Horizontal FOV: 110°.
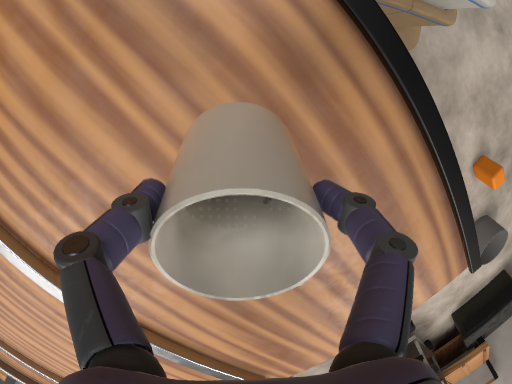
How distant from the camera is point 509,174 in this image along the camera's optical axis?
1.32 m

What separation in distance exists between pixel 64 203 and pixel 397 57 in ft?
1.52

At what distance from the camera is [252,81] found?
10.33 inches

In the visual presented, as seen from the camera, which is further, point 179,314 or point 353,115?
point 179,314

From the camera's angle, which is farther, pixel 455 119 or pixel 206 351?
pixel 455 119

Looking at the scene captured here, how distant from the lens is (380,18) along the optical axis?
0.714 feet

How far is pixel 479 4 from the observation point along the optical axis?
320 millimetres

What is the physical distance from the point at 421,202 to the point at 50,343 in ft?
3.11

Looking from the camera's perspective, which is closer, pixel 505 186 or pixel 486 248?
pixel 505 186

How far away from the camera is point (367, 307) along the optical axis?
6.5cm

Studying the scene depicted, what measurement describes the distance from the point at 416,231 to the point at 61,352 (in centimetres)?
94.1

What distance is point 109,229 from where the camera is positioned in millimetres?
89

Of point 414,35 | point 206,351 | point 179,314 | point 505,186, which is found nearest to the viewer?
point 179,314

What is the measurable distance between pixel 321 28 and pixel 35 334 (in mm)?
930

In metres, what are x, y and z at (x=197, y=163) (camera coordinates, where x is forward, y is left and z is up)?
(0.118, 0.027, 0.013)

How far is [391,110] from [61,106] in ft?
1.32

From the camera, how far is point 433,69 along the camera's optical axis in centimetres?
97.6

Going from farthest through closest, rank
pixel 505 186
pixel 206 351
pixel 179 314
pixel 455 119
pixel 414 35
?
1. pixel 505 186
2. pixel 455 119
3. pixel 414 35
4. pixel 206 351
5. pixel 179 314

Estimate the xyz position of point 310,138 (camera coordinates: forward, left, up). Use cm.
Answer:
(29.8, -6.3, 6.2)

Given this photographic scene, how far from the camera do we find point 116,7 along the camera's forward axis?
0.21m

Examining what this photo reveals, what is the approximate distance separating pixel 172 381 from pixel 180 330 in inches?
19.68

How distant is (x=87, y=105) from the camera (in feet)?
0.83

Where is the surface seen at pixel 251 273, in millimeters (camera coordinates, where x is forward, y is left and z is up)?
(167, 3, -53)
